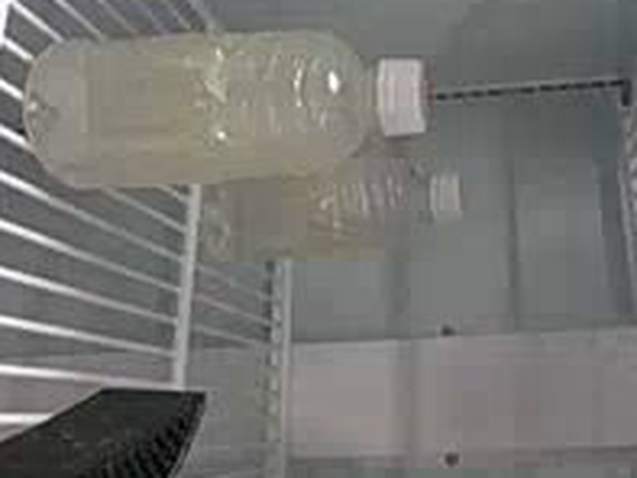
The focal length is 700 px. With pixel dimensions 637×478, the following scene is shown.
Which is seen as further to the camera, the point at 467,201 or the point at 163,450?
the point at 467,201

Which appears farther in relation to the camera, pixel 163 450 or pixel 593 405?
pixel 593 405

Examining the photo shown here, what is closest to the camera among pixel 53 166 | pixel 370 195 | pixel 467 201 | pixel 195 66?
pixel 195 66

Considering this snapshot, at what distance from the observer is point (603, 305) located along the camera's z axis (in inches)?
20.48

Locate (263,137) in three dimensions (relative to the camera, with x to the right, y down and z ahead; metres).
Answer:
(-0.020, -0.039, 0.274)

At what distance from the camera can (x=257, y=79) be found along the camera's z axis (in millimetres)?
271

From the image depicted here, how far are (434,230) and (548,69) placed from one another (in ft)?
0.521

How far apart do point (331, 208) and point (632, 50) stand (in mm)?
256

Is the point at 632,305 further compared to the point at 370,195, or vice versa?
the point at 632,305

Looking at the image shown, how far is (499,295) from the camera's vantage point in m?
0.545

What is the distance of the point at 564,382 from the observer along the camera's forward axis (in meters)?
0.495

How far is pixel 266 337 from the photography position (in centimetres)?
57.3

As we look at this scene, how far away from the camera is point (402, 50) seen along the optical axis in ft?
1.614

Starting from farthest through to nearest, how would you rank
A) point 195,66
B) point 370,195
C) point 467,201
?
point 467,201 > point 370,195 > point 195,66

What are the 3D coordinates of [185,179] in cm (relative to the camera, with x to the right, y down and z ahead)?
(-5.1, -2.5, 29.7)

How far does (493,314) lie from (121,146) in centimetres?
34.3

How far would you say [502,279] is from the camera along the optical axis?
0.547 metres

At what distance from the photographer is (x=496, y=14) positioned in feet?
1.445

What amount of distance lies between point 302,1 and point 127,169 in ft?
0.650

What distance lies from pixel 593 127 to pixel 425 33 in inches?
7.10

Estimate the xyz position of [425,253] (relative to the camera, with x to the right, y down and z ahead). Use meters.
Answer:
(0.087, 0.012, 0.569)

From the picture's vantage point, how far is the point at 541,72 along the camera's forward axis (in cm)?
50.9

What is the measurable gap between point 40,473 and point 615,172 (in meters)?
0.502
